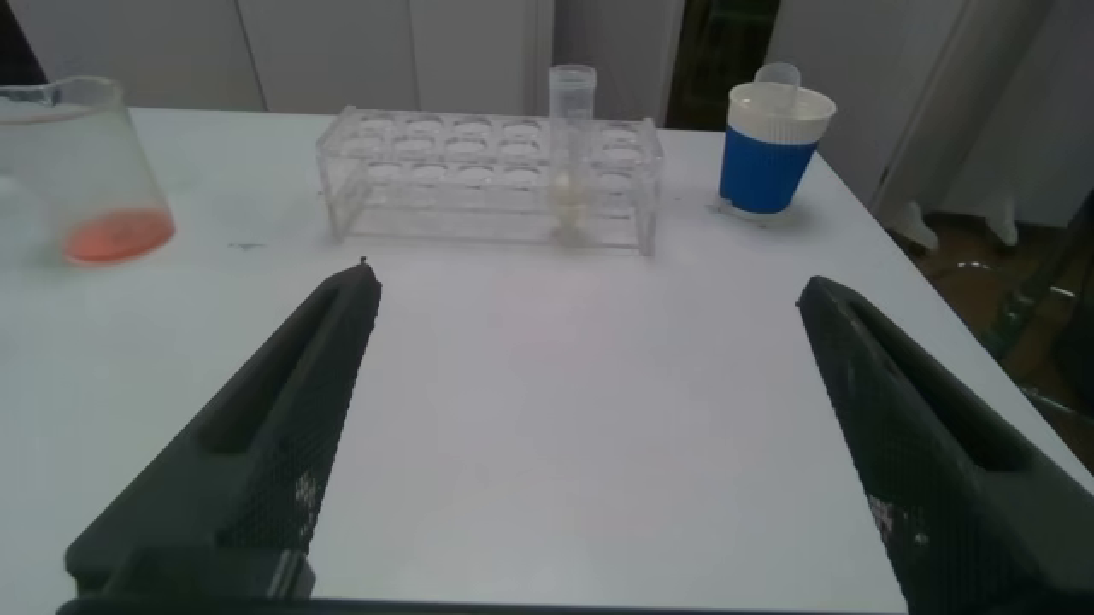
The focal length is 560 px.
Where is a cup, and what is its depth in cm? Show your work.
Location: (780, 113)
Endpoints: (729, 122), (808, 161)
Span in the image = √((808 - 729)² + (161 - 122)²) = 88 px
Actual span ≈ 6.7 cm
Depth = focal length × actual span / span in the image = 560 × 6.7 / 88 = 42.6 cm
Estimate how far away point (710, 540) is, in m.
0.24
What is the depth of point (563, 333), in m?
0.34
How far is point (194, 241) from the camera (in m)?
0.41
